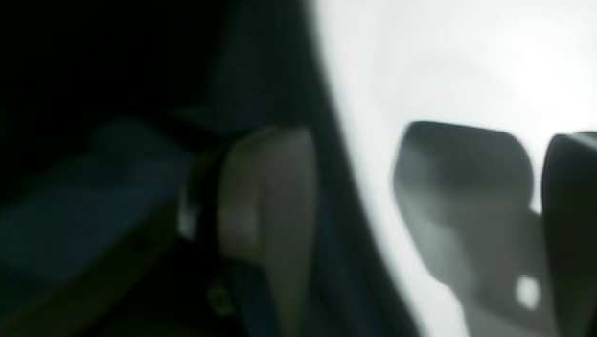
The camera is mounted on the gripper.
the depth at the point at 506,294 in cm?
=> 12.9
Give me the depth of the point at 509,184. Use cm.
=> 12.3
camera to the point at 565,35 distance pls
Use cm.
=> 10.8
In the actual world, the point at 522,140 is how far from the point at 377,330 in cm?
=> 6.7
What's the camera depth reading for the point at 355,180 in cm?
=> 15.4
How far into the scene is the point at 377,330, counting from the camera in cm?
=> 14.6
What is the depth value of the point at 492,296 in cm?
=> 13.2
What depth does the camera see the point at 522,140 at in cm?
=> 11.9
